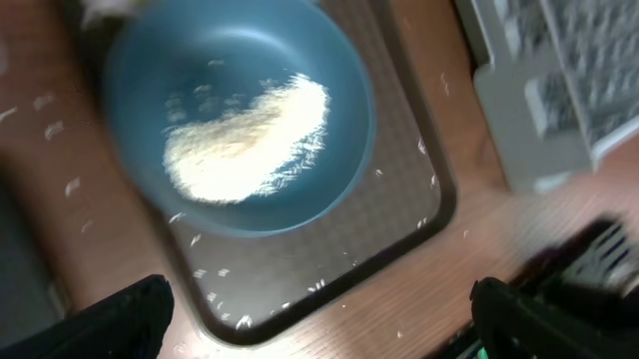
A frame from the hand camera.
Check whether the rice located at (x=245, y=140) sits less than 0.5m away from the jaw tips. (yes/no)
Yes
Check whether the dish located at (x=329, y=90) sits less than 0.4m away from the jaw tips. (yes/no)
Yes
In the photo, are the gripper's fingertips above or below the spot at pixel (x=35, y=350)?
Above
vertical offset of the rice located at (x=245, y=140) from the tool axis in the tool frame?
Down 0.023m
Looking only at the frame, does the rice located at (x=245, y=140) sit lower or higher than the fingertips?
Higher
